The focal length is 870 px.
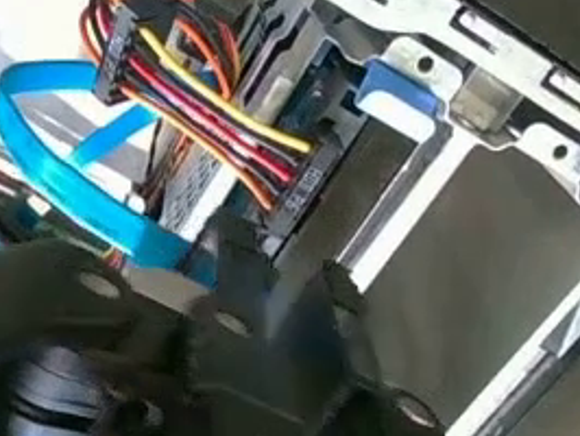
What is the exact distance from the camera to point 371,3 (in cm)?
16.8

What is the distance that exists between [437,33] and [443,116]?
0.078ft

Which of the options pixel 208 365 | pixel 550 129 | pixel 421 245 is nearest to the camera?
pixel 208 365

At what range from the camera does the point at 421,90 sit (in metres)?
0.186

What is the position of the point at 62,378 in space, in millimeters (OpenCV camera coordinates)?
(-28, 20, 104)

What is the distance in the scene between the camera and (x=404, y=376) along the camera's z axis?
11.74 inches

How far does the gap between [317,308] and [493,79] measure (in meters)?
0.070

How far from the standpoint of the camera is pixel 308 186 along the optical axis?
0.643 ft

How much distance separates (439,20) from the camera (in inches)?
6.68

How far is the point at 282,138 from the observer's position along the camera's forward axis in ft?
0.628

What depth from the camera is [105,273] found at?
11.8cm

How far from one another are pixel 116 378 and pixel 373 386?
0.138 feet

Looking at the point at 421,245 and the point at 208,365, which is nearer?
the point at 208,365

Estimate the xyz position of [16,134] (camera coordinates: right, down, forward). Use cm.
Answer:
(-5.8, -1.8, 18.3)

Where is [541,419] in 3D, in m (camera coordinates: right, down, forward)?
(0.059, 0.047, 0.202)

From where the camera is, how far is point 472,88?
19.2 cm

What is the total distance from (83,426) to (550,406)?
129 mm

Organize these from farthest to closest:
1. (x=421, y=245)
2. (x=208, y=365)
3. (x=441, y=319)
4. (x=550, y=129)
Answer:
(x=421, y=245), (x=441, y=319), (x=550, y=129), (x=208, y=365)

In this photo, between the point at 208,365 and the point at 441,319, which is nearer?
the point at 208,365

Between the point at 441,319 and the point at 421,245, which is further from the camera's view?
the point at 421,245

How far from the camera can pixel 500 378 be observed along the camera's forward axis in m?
0.206
